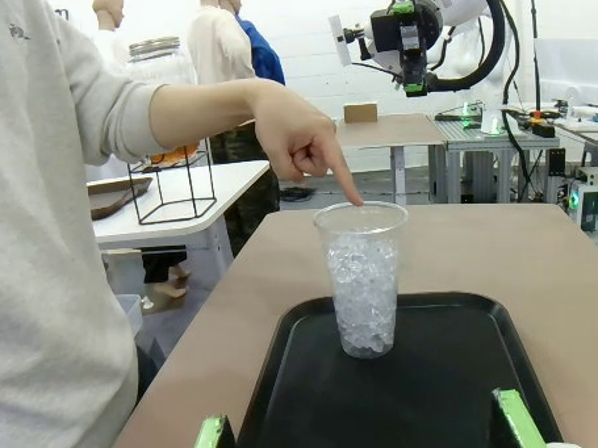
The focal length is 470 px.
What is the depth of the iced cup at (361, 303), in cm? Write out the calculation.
True span ≈ 15.8 cm
Opposite edges: (361, 205), (361, 358)
Span in pixels = 358 − 205 = 153 px
Distance from the camera = focal length × true span / span in pixels = 470 × 15.8 / 153 = 48.5 cm
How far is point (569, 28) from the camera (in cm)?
354.6
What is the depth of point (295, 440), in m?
0.39
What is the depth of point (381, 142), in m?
2.43
